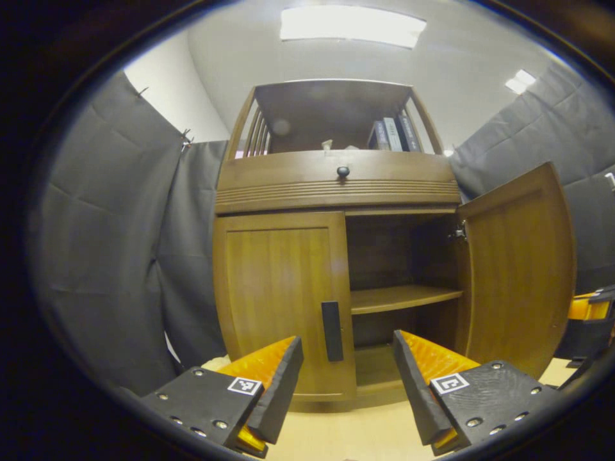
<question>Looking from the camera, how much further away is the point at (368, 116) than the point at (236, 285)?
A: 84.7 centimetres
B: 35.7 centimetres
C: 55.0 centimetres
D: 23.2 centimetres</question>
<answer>B</answer>
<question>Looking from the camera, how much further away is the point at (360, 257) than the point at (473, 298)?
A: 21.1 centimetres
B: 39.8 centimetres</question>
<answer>B</answer>
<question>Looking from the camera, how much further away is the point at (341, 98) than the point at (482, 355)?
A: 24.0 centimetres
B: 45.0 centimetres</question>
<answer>B</answer>
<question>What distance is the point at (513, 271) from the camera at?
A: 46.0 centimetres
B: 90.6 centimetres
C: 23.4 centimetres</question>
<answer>C</answer>
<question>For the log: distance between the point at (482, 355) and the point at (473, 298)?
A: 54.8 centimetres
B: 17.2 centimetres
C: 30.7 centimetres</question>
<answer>B</answer>
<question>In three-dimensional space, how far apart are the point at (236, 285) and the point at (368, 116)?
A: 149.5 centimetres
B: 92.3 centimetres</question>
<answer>B</answer>
